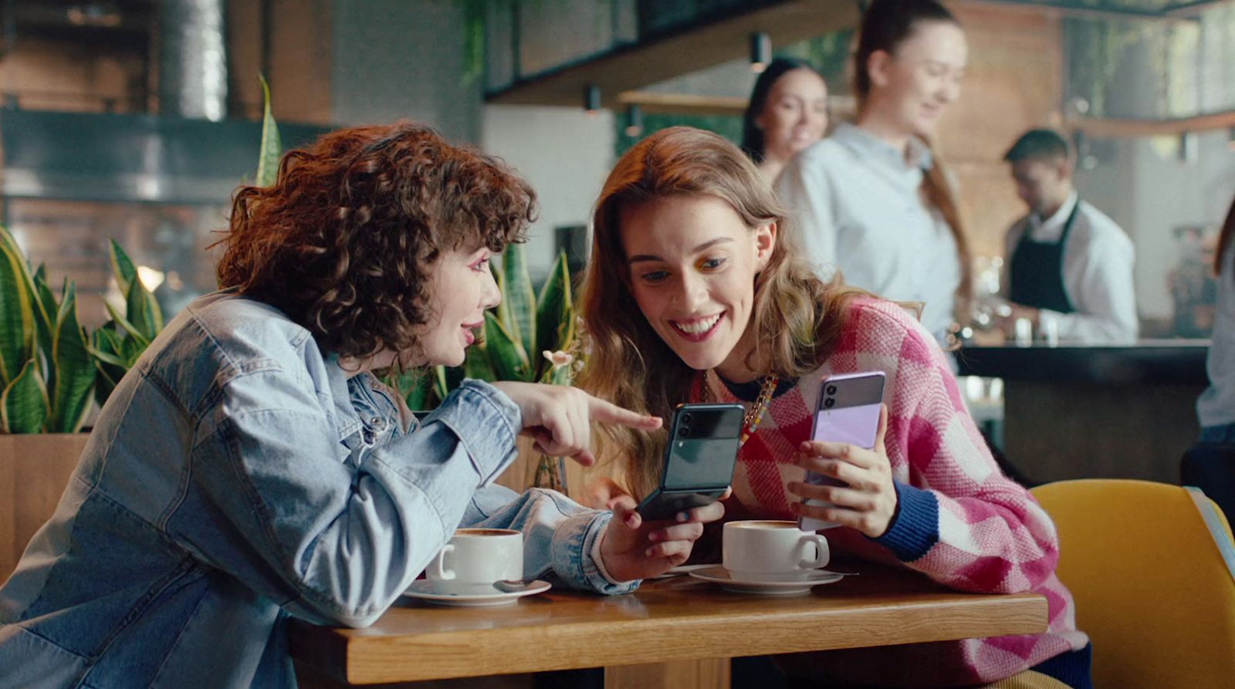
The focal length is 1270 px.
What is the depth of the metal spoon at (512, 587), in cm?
130.7
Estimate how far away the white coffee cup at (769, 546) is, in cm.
138.9
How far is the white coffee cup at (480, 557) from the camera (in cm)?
129.4
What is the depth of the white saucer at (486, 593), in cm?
127.6
